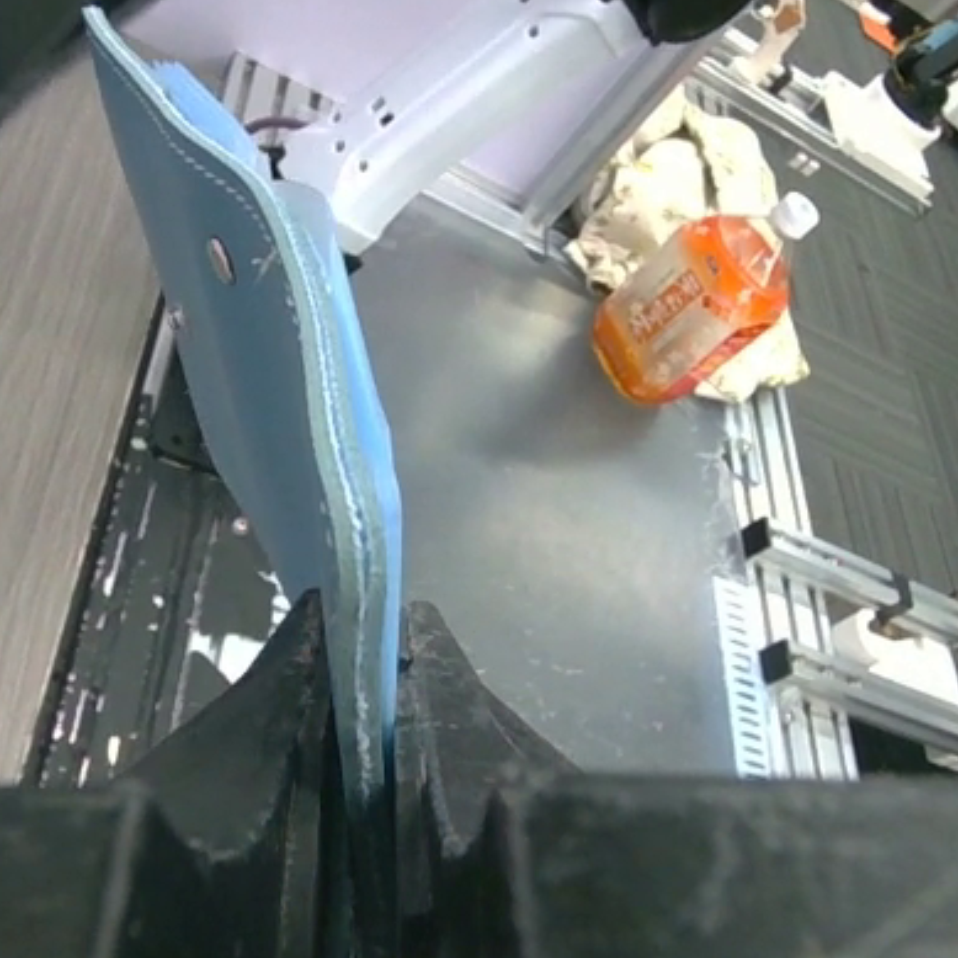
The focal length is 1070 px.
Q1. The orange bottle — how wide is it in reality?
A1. 10.3 centimeters

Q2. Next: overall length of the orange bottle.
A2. 20.2 centimeters

